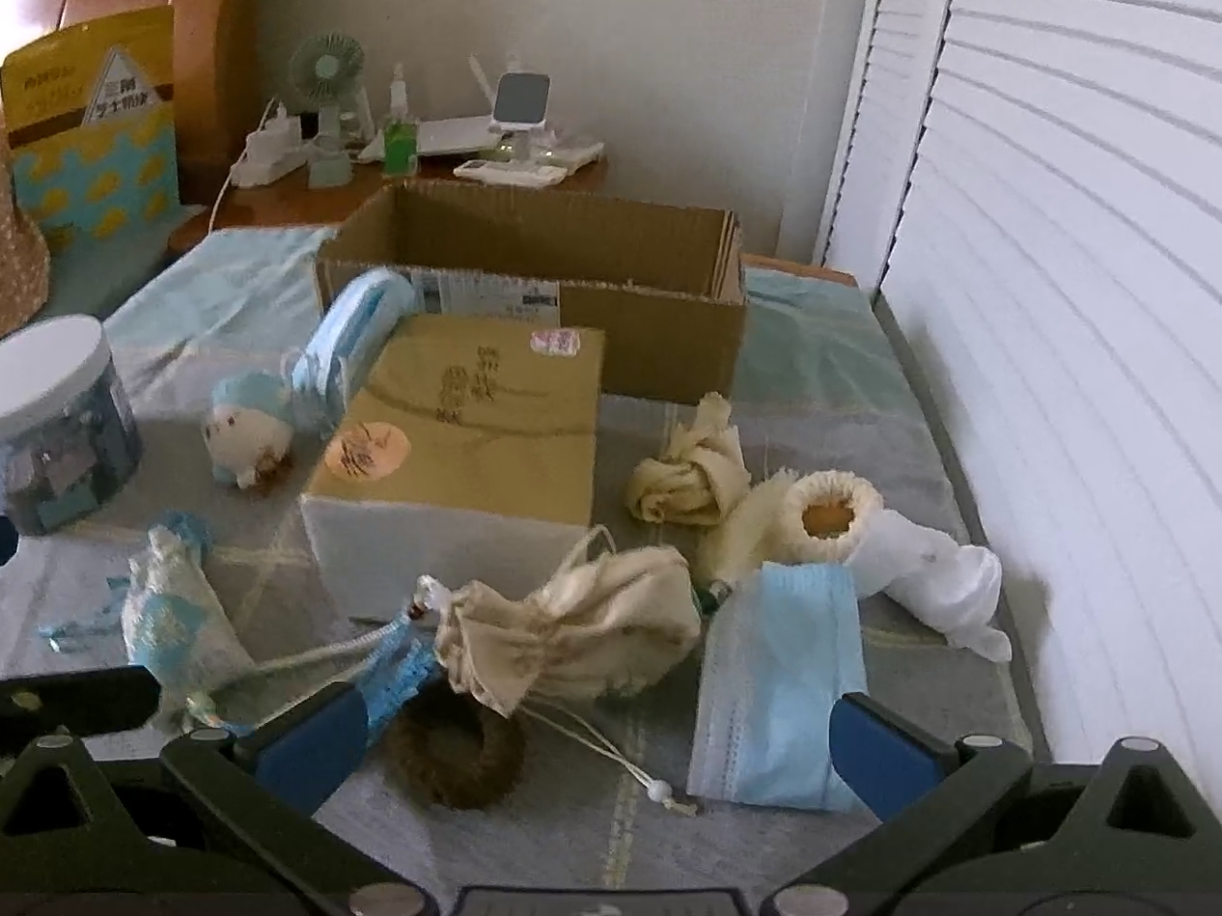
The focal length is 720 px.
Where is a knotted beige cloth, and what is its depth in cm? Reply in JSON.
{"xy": [698, 482], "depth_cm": 29.3}
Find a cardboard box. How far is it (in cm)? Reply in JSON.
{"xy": [665, 325], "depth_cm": 34.2}
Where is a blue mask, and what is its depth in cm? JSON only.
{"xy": [783, 643], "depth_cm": 22.0}
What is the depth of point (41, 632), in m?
0.236
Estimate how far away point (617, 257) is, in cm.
44.6
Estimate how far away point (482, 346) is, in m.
0.290
